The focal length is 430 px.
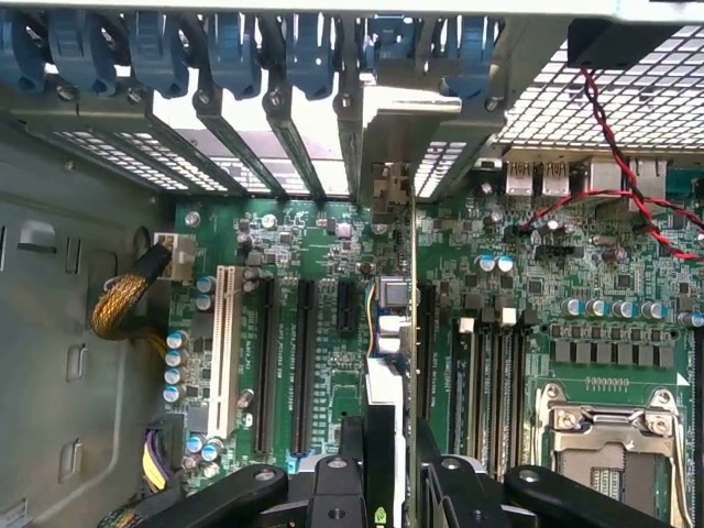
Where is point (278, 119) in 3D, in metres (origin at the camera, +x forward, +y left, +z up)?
(0.125, 0.021, 0.043)

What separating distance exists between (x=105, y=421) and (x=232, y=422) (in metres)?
0.058

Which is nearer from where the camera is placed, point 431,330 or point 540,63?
point 540,63

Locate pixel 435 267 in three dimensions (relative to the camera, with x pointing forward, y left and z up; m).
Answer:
(0.228, -0.044, 0.001)

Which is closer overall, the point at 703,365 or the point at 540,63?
the point at 540,63

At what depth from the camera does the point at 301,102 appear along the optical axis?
12.4 centimetres

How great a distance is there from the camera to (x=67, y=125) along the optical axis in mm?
132

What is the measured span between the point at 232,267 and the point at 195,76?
110 millimetres

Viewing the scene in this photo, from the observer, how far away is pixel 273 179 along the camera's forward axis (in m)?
0.200

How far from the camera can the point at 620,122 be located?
0.535 feet

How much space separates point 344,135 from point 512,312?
0.124 m

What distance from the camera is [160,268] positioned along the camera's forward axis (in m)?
0.179

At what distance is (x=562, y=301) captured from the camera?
224 millimetres

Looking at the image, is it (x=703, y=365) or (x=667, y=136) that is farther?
(x=703, y=365)

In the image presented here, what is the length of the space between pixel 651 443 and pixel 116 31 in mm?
278

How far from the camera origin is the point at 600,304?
0.704 ft

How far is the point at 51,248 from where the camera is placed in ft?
0.507

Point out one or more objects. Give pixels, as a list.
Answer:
- gpu (394, 298)
- red wire (627, 166)
